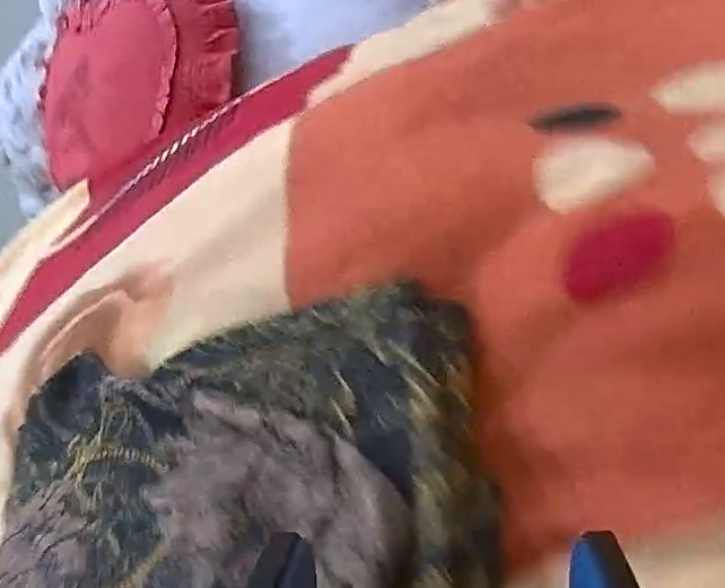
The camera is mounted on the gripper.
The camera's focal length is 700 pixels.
> Work out how far point (114,287) is from the camera's viewpoint. (Unit: m)
0.325 m
> From where this photo was taken, how far away is point (326,176), in m?
0.282 m
> What distance is point (463,269) from the camera at, in m?
0.232 m
> When you look at this photo, can you tell me which of the two, point (713,433) or point (489,343), is positioned farther away from the camera that took it?
point (489,343)
> Can you estimate how far point (713,433) is from point (114,287), in m?
0.271 m
> What's the depth of point (130,7) in this frame, in m?
0.732 m
> Quick one: depth of point (418,282), in m?
0.236 m
